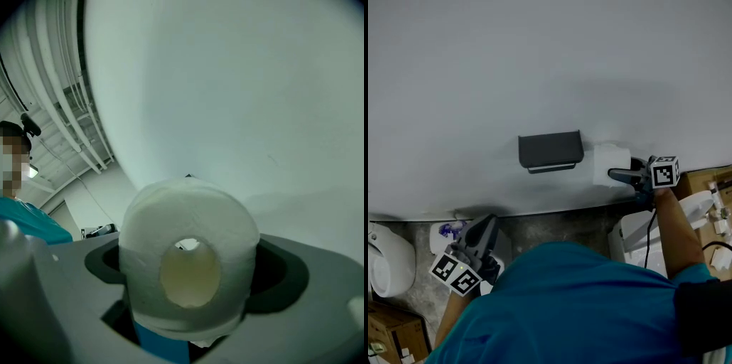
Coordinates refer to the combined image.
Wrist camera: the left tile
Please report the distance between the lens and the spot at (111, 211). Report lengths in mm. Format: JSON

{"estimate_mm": 2064}

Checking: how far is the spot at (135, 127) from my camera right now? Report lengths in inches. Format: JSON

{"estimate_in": 12.3}

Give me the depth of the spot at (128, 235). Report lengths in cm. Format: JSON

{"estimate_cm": 6.8}

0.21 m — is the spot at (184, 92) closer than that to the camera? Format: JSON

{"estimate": true}

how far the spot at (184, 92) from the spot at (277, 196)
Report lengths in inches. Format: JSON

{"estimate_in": 6.7}

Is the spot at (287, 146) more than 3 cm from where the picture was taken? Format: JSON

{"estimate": true}

